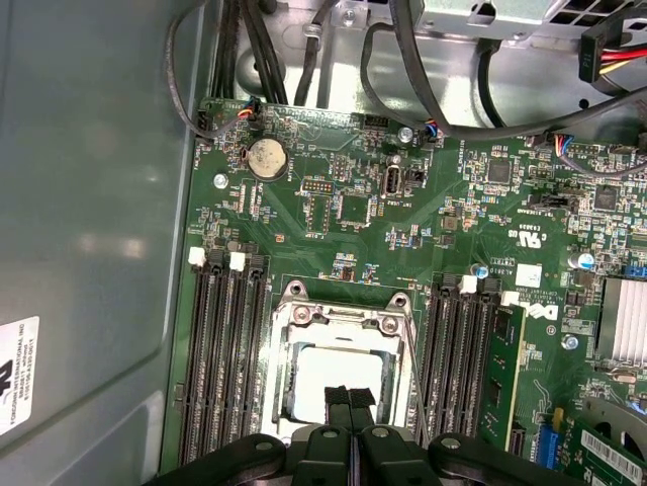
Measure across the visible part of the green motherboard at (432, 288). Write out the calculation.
True size ≈ 22.7 cm
Edges: (180, 288), (605, 288)
Size in the image = 605 - 180 = 425 px
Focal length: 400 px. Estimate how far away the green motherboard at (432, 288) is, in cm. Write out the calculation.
Distance = focal length · true size / size in the image = 400 · 22.7 / 425 = 21.4 cm
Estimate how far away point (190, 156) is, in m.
0.211
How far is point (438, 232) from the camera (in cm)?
21.2
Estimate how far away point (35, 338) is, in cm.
11.3
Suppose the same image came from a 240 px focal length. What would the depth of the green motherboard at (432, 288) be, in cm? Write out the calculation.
Distance = focal length · true size / size in the image = 240 · 22.7 / 425 = 12.8 cm
